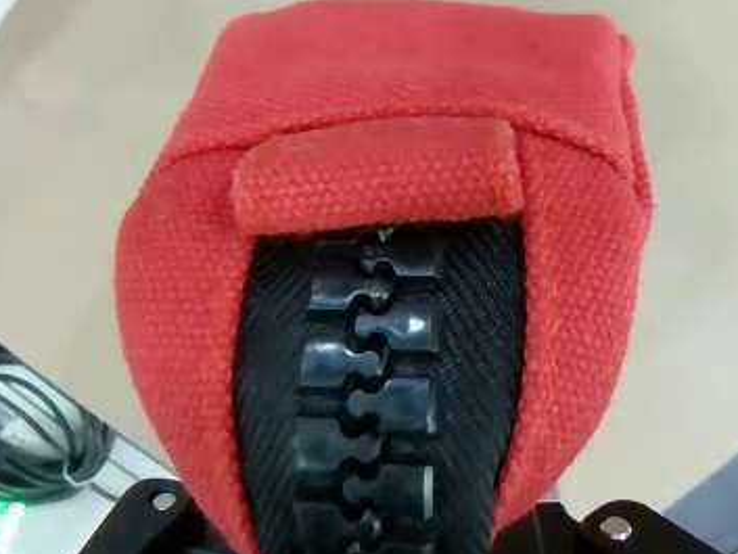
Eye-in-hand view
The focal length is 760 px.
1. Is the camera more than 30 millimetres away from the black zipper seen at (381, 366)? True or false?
true
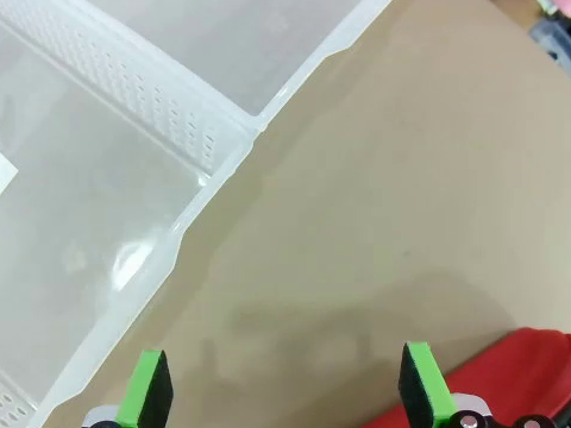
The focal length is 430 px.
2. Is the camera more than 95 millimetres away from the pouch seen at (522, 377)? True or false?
true
